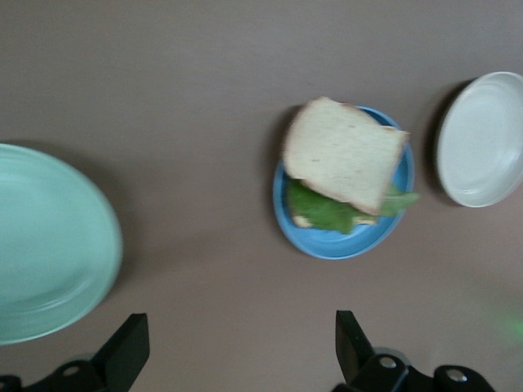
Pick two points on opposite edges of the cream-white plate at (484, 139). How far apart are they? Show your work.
Actual span ≈ 19.7 cm
Edge pixels: (478, 77), (478, 207)
Span in pixels = 207 - 77 = 130 px
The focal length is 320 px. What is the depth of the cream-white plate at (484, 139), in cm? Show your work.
Depth = focal length * actual span / span in pixels = 320 * 19.7 / 130 = 48.5 cm
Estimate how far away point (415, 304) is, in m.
0.54
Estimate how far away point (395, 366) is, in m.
0.10
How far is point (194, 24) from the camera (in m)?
0.33
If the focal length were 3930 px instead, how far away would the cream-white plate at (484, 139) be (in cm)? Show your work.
Depth = focal length * actual span / span in pixels = 3930 * 19.7 / 130 = 595.5 cm
